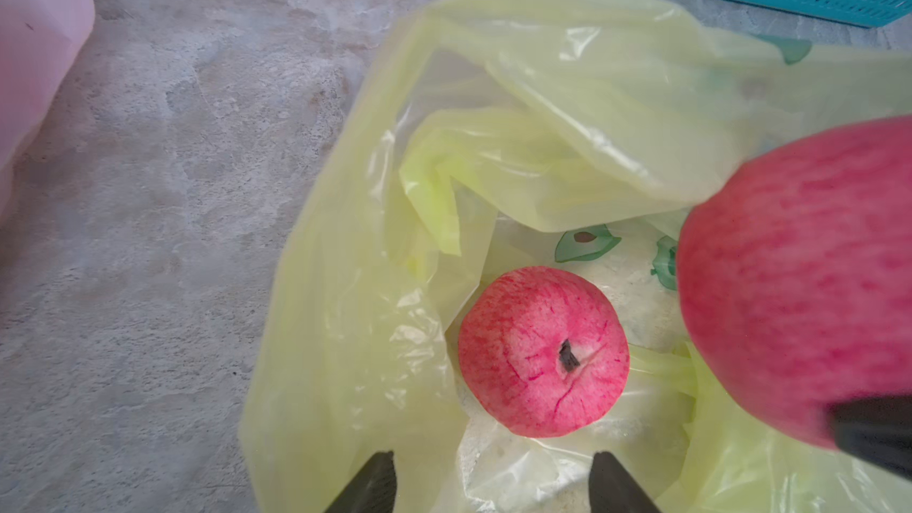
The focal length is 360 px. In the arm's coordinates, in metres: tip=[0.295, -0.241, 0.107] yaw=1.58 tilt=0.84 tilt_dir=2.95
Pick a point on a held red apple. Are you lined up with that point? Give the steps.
Held red apple: pixel (857, 268)
Spot straight below the gripper: (456, 430)
Gap right in the image ≈ 0.079 m
Gap up in the image ≈ 0.042 m
Image right, in the arm's axes = (cos(yaw), sin(yaw)) = (cos(1.58), sin(1.58)) = (-0.009, 1.000)
Image up, in the arm's axes = (-sin(yaw), cos(yaw)) = (-1.000, -0.009)
Move = gap right × image right + gap up × image up = 0.079 × (-0.009, 1.000) + 0.042 × (-1.000, -0.009) = (-0.043, 0.079) m
Goal = tip + move = (0.295, -0.241) + (-0.043, 0.079) = (0.252, -0.162) m
Length of the move = √((-0.043)² + 0.079²) = 0.090 m
Lined up (within 0.02 m)? 0.090 ≥ 0.02, so no
